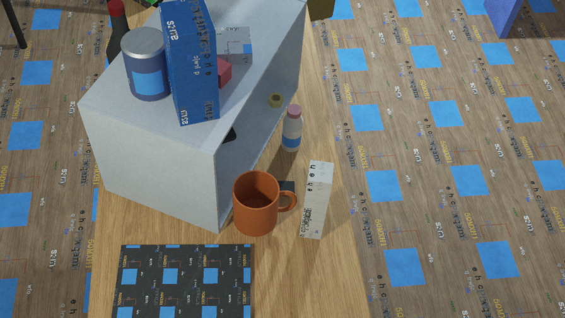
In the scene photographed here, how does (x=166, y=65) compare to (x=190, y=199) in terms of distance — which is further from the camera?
(x=190, y=199)

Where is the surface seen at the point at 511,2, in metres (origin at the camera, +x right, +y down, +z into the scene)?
(0.921, -0.629, 2.413)

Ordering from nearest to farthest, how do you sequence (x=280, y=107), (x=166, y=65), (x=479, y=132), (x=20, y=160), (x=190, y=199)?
(x=166, y=65) → (x=190, y=199) → (x=280, y=107) → (x=20, y=160) → (x=479, y=132)

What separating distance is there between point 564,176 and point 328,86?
913 millimetres

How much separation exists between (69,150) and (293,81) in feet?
3.387

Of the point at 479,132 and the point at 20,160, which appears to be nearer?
the point at 20,160

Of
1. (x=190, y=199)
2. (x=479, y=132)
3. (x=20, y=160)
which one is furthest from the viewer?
(x=479, y=132)

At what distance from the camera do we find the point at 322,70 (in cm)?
236.9

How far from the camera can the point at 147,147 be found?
1.031 meters

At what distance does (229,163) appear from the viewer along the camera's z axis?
4.181ft

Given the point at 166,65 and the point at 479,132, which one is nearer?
the point at 166,65

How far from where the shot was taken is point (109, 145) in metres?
1.079

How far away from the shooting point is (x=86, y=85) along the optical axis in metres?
2.258

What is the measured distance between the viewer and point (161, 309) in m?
1.069

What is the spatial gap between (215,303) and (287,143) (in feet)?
1.251

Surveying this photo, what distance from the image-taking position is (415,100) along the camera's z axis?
7.547 feet

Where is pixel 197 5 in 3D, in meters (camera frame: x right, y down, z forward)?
(-0.125, -0.226, 0.886)

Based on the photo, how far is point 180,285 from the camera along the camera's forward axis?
1.098 metres

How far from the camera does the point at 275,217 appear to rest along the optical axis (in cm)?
116.9

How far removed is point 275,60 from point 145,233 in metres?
0.490

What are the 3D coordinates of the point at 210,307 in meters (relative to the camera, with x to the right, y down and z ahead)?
(-0.129, 0.267, 1.076)

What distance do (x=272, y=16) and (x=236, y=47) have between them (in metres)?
0.139

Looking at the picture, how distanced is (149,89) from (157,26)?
200mm
